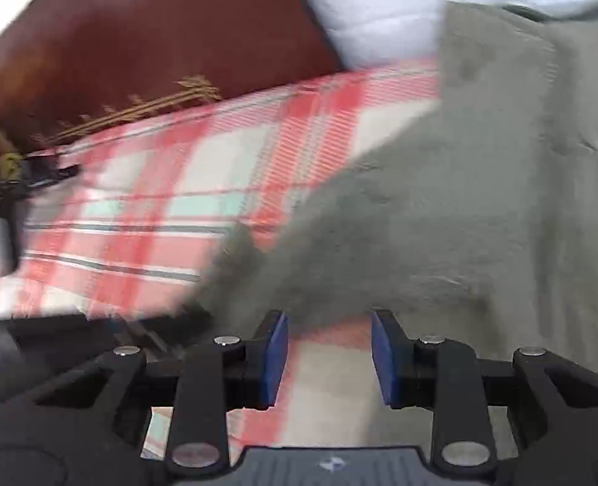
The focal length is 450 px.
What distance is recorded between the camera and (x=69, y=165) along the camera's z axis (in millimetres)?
645

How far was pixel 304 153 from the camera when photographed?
37.7 cm

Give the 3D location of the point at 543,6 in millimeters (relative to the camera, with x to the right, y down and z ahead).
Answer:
(203, -198, 310)

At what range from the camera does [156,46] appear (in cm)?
46.5

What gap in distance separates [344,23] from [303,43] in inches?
1.71

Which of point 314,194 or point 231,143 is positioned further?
point 231,143

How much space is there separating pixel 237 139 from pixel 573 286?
1.076 feet

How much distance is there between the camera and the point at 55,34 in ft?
1.594

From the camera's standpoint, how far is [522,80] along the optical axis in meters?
0.264

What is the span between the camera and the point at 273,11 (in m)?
0.385

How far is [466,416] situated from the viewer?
6.7 cm

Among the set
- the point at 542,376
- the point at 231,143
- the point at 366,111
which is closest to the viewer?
the point at 542,376

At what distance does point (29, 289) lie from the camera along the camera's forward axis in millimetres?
531

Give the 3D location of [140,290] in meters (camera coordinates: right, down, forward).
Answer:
(-0.144, 0.044, 0.402)

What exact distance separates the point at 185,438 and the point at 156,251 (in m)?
0.371

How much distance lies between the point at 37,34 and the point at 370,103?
45.6cm

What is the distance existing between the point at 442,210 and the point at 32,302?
496 millimetres

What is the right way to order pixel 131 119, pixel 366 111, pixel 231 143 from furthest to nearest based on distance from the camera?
pixel 131 119, pixel 231 143, pixel 366 111

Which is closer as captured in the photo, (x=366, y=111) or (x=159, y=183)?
(x=366, y=111)

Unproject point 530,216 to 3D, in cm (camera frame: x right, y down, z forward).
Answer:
(12.9, -1.4, 23.5)

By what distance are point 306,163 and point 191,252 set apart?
124 millimetres

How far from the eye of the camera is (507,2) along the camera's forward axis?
12.63 inches

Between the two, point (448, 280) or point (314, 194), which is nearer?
point (448, 280)
